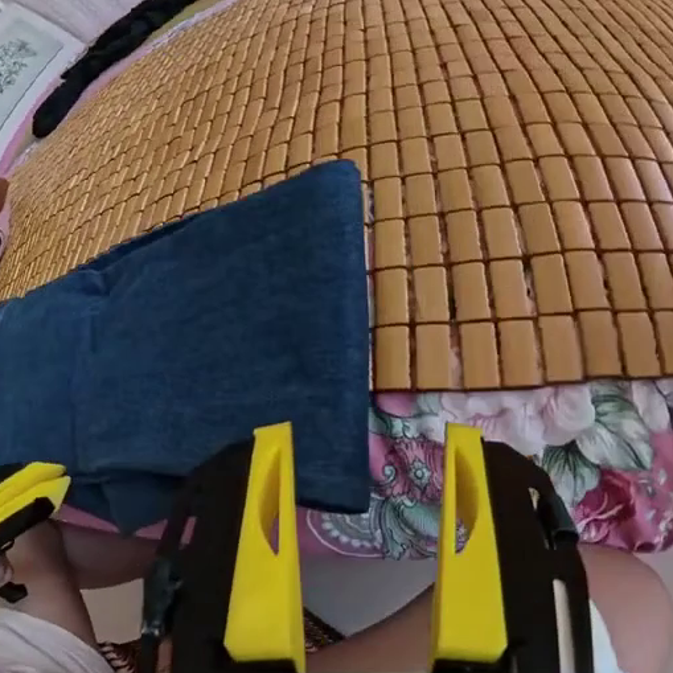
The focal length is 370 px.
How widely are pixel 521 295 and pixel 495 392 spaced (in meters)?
0.067

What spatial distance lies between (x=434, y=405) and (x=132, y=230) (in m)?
0.416

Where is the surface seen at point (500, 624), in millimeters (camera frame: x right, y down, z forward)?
(30, 51, 49)

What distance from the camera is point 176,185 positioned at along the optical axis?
1.393 ft

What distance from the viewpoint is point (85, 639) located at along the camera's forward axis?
31.1 cm

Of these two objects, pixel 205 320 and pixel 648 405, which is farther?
pixel 205 320

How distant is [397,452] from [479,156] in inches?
9.41

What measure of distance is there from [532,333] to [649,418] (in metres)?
0.095

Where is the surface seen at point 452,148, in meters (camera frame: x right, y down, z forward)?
(0.092, -0.160, 0.286)

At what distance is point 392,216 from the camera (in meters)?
0.282

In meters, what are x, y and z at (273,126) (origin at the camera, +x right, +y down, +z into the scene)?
(-0.073, -0.239, 0.392)

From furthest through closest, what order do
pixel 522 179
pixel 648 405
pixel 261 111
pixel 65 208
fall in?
pixel 65 208 > pixel 261 111 > pixel 522 179 > pixel 648 405

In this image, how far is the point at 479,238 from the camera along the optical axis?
250 millimetres

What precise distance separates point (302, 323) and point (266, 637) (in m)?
0.200

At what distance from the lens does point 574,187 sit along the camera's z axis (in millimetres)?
237

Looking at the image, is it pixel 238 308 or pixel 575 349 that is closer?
pixel 575 349

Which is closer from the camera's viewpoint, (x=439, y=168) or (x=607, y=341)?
(x=607, y=341)

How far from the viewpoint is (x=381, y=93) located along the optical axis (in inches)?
13.40

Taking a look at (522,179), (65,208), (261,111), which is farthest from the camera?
(65,208)

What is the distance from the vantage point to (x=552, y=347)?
0.683 ft

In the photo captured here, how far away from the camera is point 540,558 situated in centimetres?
6.0

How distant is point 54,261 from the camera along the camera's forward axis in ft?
1.695

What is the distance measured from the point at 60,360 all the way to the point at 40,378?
46 millimetres
